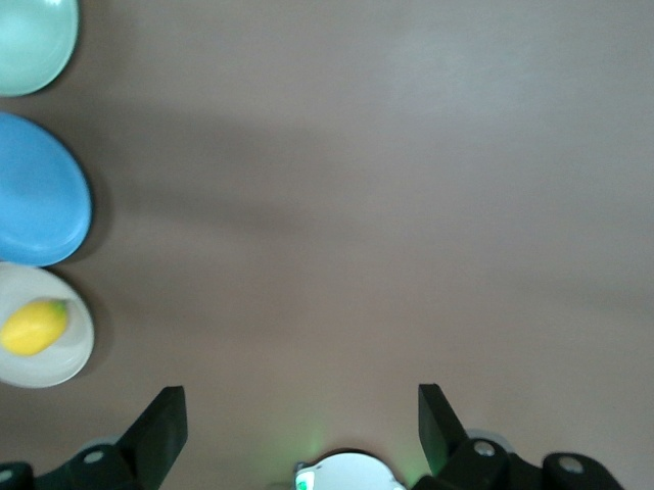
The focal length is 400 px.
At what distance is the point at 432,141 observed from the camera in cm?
47.7

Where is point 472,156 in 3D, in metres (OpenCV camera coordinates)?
(0.175, -0.110, 0.482)

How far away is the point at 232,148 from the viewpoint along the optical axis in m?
0.486

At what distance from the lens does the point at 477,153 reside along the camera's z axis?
0.480m

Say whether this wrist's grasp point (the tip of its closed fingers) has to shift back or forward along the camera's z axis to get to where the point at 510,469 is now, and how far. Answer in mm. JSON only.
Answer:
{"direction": "back", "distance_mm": 65}

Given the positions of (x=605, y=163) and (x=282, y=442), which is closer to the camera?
(x=605, y=163)

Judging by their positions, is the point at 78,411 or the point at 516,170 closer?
the point at 516,170

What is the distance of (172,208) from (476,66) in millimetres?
409

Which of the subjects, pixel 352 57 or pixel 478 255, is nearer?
pixel 352 57

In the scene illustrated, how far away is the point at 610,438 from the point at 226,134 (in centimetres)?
73.0

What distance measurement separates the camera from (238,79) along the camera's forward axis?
458 millimetres

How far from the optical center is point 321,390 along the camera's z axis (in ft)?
1.982

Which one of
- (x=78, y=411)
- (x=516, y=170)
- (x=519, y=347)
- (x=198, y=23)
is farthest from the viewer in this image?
(x=78, y=411)

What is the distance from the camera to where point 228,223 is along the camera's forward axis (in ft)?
1.705

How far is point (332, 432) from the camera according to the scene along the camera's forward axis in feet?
2.058

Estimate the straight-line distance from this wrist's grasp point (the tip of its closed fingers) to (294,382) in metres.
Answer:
0.463

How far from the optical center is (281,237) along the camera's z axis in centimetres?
52.4

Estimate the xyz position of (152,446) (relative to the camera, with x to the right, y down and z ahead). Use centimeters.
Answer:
(-5.5, 6.2, 12.1)

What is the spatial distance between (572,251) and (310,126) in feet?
1.245

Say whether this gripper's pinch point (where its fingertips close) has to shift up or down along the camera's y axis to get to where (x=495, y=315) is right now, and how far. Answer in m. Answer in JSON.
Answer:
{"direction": "down", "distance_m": 0.038}

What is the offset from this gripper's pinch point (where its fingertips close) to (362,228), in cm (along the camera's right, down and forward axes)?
(5.3, -8.4, 35.3)

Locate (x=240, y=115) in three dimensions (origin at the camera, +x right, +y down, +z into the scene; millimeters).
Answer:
(-107, -157, 472)

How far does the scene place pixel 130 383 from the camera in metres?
0.606

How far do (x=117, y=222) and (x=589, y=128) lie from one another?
23.82 inches

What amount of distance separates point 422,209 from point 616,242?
0.261m

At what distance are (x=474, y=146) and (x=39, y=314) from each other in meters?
0.608

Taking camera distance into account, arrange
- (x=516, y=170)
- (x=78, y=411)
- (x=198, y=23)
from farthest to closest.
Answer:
(x=78, y=411) > (x=516, y=170) > (x=198, y=23)
